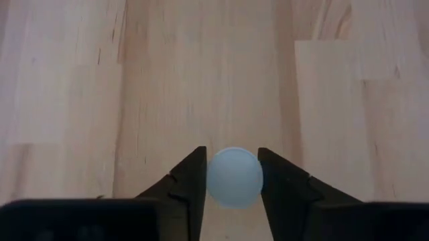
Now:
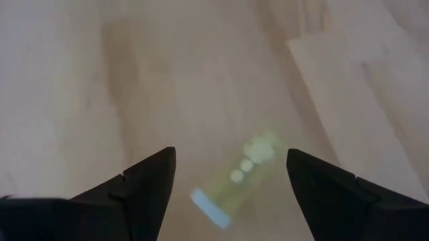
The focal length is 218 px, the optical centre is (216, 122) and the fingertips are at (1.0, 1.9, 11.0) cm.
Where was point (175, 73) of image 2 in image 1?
[182, 47]
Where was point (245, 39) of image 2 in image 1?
[255, 30]
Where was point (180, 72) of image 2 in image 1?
[187, 47]
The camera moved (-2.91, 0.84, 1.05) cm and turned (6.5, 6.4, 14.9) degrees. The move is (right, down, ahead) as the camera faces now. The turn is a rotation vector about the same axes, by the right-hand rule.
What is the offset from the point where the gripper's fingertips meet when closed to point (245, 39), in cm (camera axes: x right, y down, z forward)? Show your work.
Same point in image 1: (255, 30)
Lens distortion: small
Without the rotation = (255, 30) rotated by (-6.5, -6.4, -14.9) degrees = (209, 55)
Parallax in x = 209 - 245 = -36 px
Pixels from centre = 209 - 216 = -7 px
Depth = (focal length * move right - pixels from centre * move ahead) / parallax = (218 * (-2.91) - (-7) * 1.05) / (-36) = (-634.38 - (-7.35)) / (-36) = -627.03 / (-36) = 17.4 cm
Right of the camera = (x - centre x) * depth / focal length = (245 - 216) * 17.4 / 218 = 2.3 cm
Down from the camera = (y - centre y) * depth / focal length = (39 - 122) * 17.4 / 218 = -6.6 cm
Offset = (right, down, depth) - fingertips = (2.3, -6.6, 17.4) - (1.0, 1.9, 11.0) = (1.3, -8.5, 6.4) cm
If I closed now, would that point be between the fingertips? no
